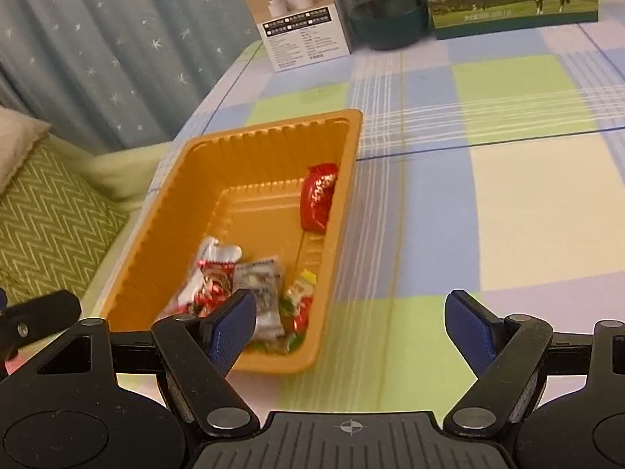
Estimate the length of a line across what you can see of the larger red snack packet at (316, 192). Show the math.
True size ~ 6.3 cm
Edge pixels: (309, 230), (323, 164)
Size in the image = sqrt((323 - 309)**2 + (230 - 164)**2) = 67 px
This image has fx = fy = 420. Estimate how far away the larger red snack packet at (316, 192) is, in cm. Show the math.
Distance from the camera = focal length * true size / size in the image = 420 * 6.3 / 67 = 39.5 cm
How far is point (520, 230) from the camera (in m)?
0.338
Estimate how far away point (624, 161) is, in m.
0.349
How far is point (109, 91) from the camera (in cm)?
103.9
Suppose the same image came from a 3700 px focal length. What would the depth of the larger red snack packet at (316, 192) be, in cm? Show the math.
Distance from the camera = focal length * true size / size in the image = 3700 * 6.3 / 67 = 347.9 cm
